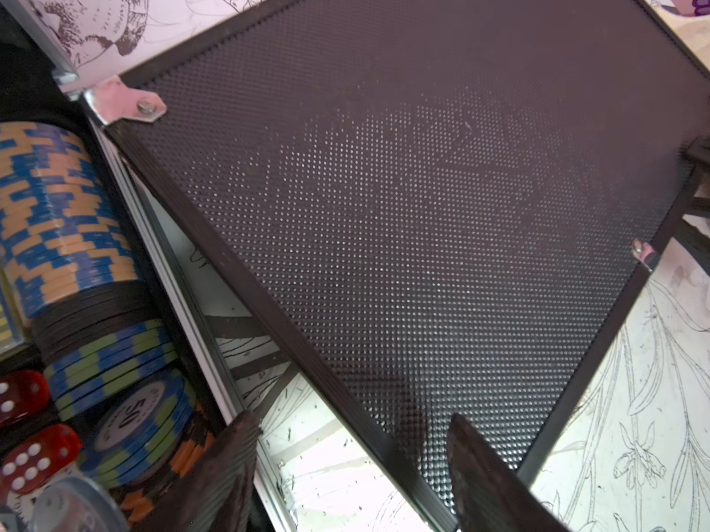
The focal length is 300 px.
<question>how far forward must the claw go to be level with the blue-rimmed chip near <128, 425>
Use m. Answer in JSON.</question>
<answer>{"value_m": 0.008}</answer>
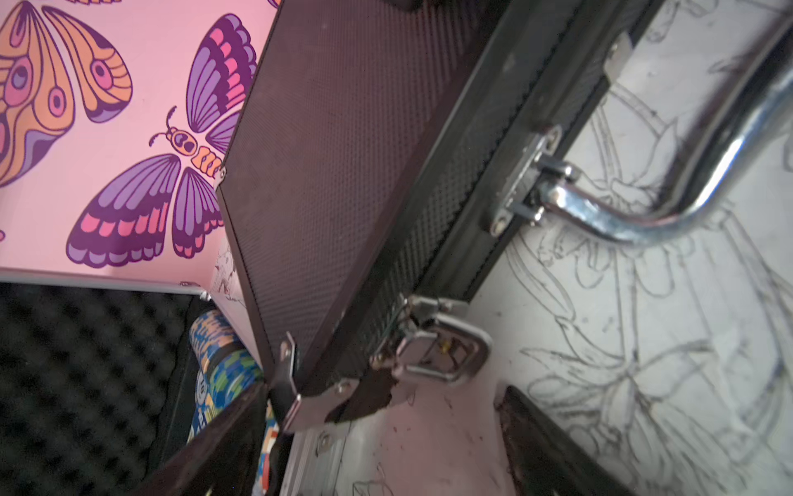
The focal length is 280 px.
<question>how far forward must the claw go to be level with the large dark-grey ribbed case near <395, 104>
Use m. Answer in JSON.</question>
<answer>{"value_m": 0.027}</answer>
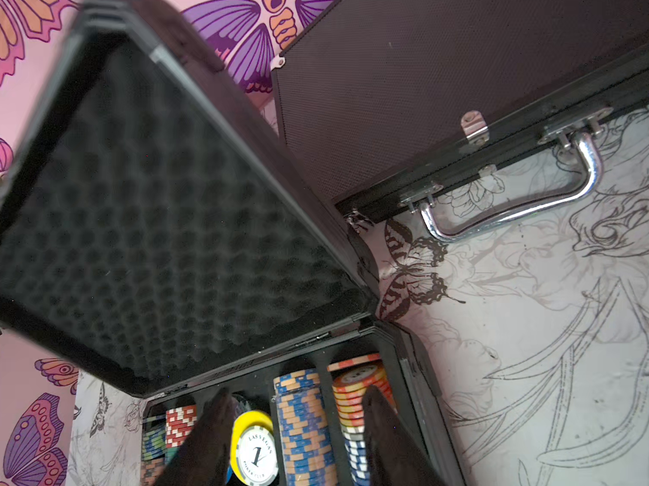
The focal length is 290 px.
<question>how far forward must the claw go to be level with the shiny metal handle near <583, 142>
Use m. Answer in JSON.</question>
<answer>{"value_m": 0.117}</answer>
